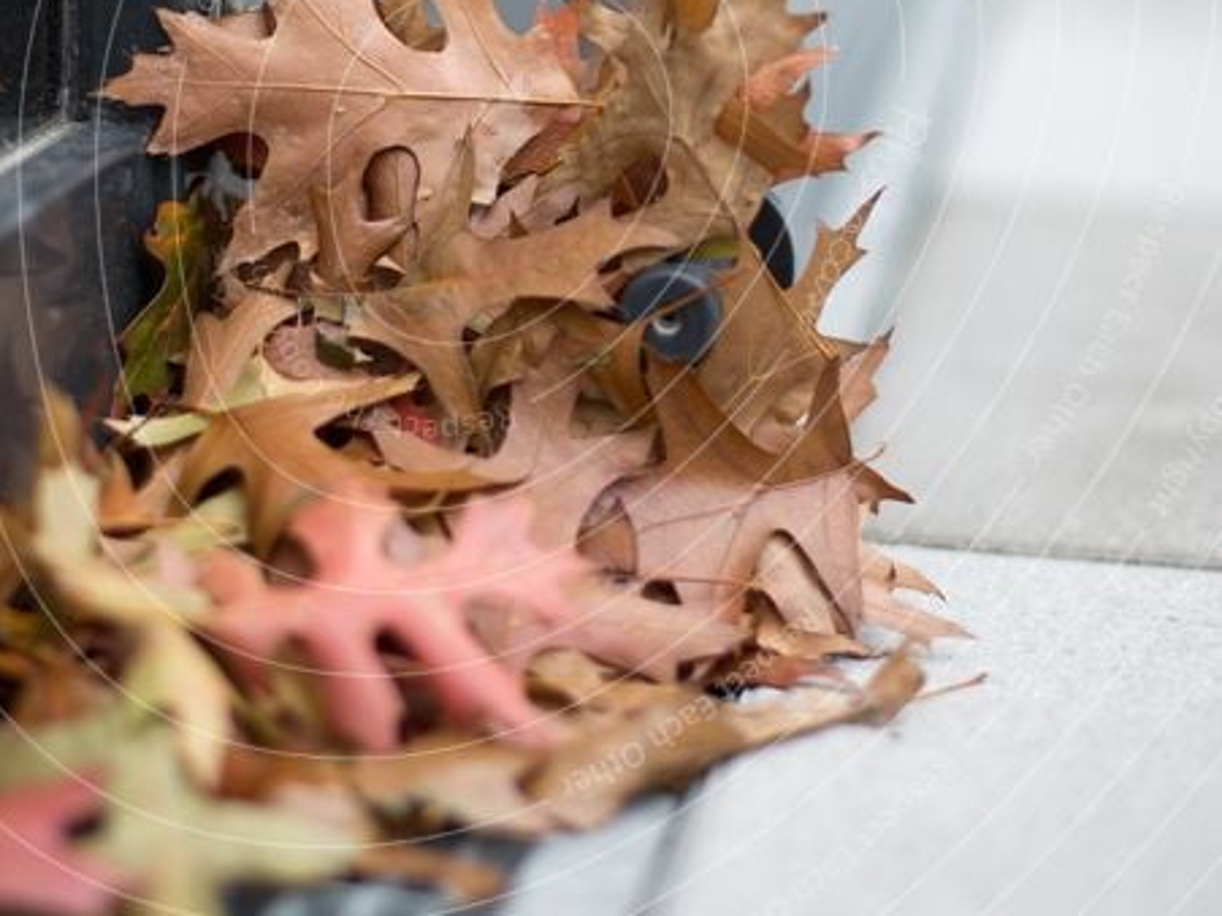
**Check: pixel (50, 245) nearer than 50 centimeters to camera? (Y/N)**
N

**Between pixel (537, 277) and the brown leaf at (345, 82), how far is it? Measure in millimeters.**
83

